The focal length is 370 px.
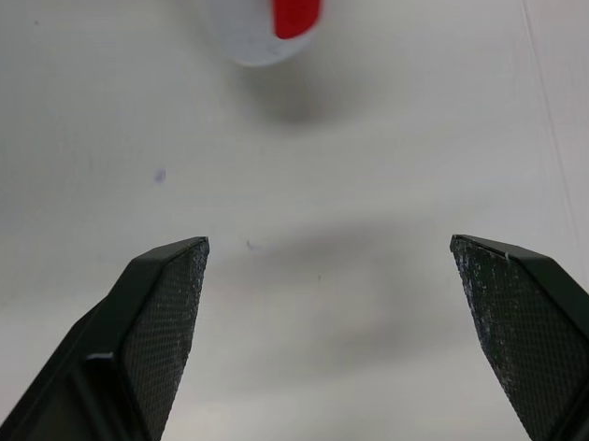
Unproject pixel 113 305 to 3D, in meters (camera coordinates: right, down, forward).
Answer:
(-0.031, 0.015, 0.063)

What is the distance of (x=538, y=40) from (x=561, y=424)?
0.723ft

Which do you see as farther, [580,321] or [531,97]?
[531,97]

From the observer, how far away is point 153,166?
18.2cm

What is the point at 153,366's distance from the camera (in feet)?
0.22

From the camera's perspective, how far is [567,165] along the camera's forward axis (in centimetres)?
20.1

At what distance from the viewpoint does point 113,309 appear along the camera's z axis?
6.2 cm

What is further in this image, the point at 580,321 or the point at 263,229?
the point at 263,229

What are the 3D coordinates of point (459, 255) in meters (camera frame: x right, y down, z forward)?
(0.045, 0.010, 0.099)

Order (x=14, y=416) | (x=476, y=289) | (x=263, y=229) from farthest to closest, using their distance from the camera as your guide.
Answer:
(x=263, y=229), (x=476, y=289), (x=14, y=416)

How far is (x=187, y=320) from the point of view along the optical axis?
0.278ft

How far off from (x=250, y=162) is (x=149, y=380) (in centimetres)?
13.4

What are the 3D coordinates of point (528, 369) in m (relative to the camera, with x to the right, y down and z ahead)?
(0.046, 0.029, 0.070)

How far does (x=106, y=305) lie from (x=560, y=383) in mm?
80

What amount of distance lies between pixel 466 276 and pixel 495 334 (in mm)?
18

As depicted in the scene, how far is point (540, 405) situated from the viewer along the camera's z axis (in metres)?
0.07

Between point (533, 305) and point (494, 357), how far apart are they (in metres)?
0.02

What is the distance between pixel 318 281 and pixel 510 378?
0.10m

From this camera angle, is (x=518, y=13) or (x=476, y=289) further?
(x=518, y=13)

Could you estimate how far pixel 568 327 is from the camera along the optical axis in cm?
6.0

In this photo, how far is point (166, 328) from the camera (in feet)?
0.24

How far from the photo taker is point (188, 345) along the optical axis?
0.09m

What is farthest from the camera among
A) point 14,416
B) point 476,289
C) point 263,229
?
point 263,229
